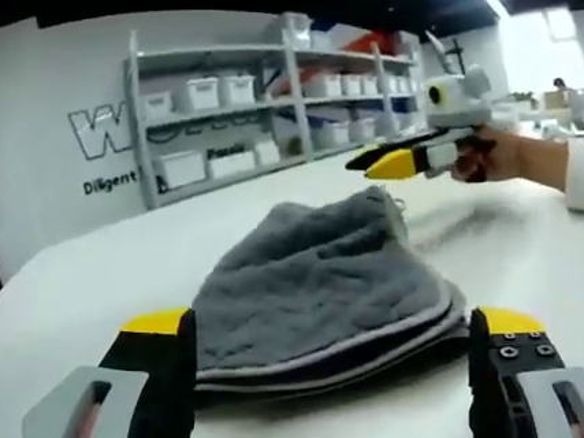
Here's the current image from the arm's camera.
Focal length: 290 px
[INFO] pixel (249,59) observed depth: 2.66 m
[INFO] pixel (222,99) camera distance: 2.28 m
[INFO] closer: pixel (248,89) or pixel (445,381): pixel (445,381)
